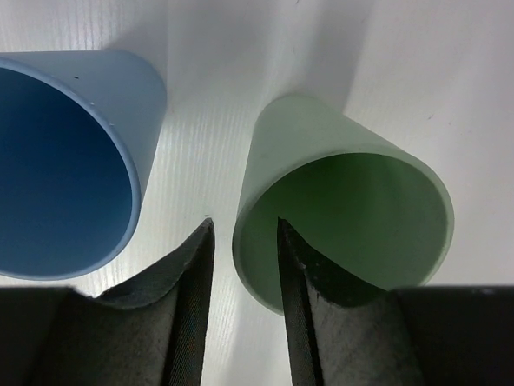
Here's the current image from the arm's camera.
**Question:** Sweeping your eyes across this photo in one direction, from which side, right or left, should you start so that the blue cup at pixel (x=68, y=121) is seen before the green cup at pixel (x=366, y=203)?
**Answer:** left

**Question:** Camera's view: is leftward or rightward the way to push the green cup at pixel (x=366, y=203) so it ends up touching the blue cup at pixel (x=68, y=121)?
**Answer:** leftward

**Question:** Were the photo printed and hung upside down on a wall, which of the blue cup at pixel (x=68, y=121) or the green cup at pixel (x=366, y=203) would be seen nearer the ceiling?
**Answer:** the green cup

